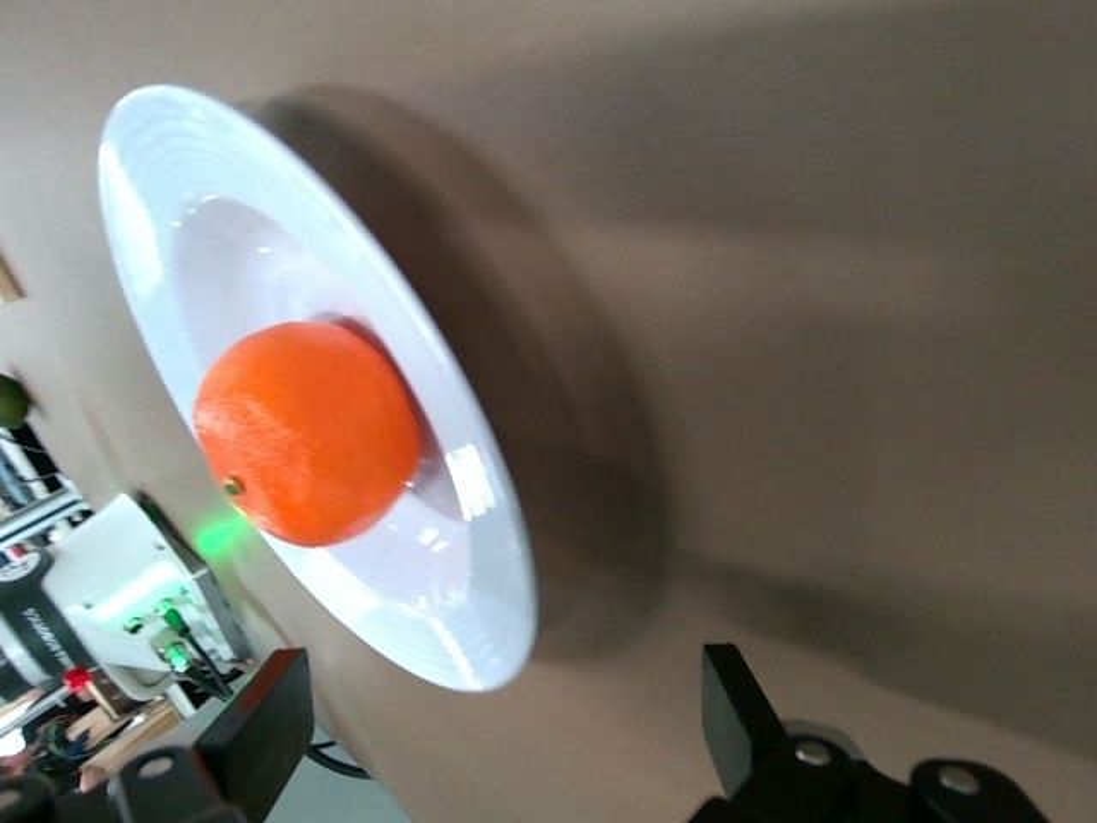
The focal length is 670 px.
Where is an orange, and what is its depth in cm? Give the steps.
Pixel: (311, 434)
Edge pixels: (252, 335), (370, 528)
Apparent size = √((370 - 252)² + (528 - 335)²) = 226 px
Actual size ≈ 7.1 cm
Depth = focal length · actual size / apparent size = 670 · 7.1 / 226 = 21.0 cm
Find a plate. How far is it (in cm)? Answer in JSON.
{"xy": [489, 568], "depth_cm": 20.0}
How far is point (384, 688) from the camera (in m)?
0.452
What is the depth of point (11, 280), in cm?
61.2
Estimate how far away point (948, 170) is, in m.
0.098
